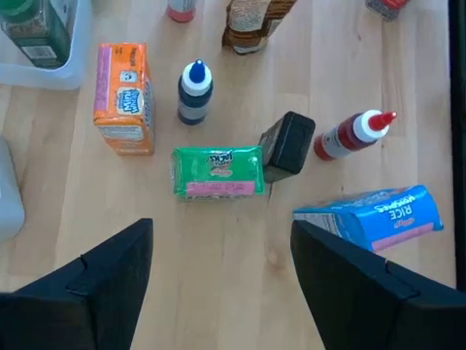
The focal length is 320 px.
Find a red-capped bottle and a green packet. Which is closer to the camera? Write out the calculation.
Red-capped bottle: at (365, 126), depth ≈ 29.0 cm
Green packet: at (214, 171), depth ≈ 24.5 cm
Depths: 24.5 < 29.0
Answer: green packet
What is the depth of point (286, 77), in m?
0.394
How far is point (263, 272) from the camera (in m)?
0.361
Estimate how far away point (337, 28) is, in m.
0.407
